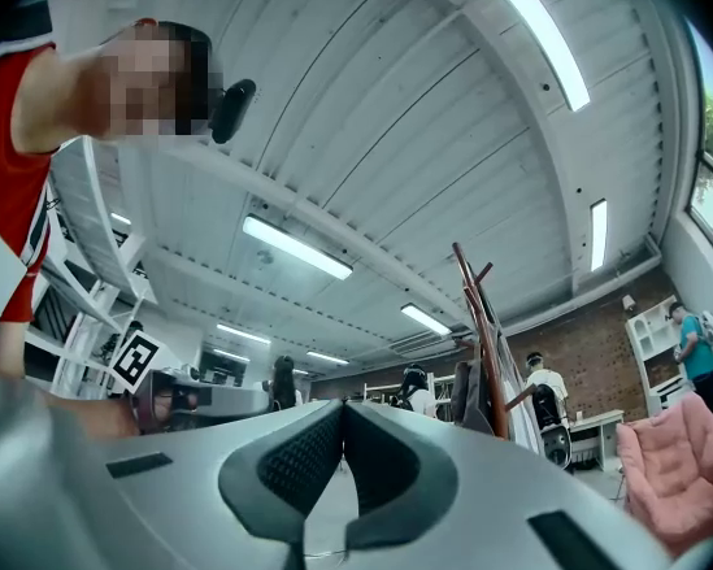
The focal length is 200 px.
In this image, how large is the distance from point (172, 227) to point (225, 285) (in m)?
1.22

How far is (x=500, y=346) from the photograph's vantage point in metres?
0.47

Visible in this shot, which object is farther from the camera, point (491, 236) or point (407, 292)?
point (407, 292)

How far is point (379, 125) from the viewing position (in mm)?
1274

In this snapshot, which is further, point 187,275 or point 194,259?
point 187,275

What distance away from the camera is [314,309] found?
356.9cm

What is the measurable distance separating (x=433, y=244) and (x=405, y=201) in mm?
661

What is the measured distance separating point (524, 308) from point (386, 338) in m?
2.98

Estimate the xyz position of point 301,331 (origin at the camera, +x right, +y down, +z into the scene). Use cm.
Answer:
(-127.9, 109.6, 441.9)

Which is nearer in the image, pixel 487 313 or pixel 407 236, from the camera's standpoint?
pixel 487 313

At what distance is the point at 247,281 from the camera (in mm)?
2957

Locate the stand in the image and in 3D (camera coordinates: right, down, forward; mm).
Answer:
(482, 335), at (352, 137, 487)

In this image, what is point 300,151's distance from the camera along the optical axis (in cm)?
144.8

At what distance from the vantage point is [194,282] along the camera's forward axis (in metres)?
3.02

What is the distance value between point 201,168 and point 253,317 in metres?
3.31

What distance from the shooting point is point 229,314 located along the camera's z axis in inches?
158.17

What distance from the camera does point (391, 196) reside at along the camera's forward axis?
1.77 metres

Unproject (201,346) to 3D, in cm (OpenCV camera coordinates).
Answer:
(-415.1, 161.2, 427.7)
